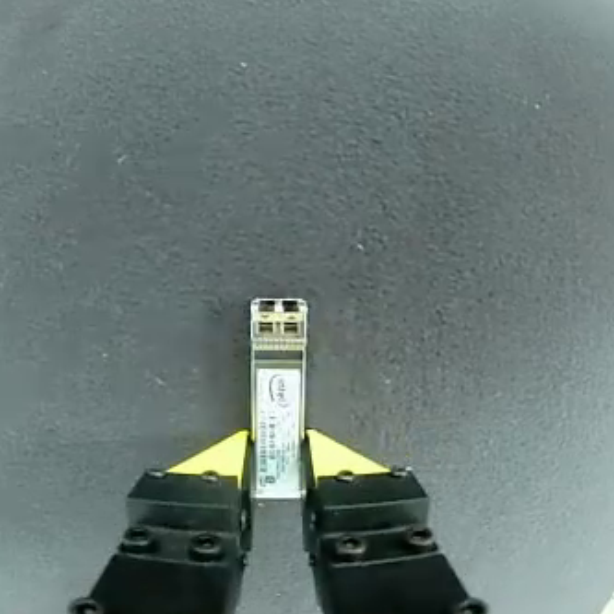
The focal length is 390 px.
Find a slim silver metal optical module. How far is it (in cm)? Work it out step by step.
Location: (277, 318)
Edges: (251, 398), (303, 398)
Size in the image = 303 - 251 = 52 px
Actual size ~ 1.4 cm
Depth = focal length * actual size / size in the image = 390 * 1.4 / 52 = 10.5 cm
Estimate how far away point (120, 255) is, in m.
0.103
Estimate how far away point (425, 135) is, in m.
0.103
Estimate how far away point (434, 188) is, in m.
0.103
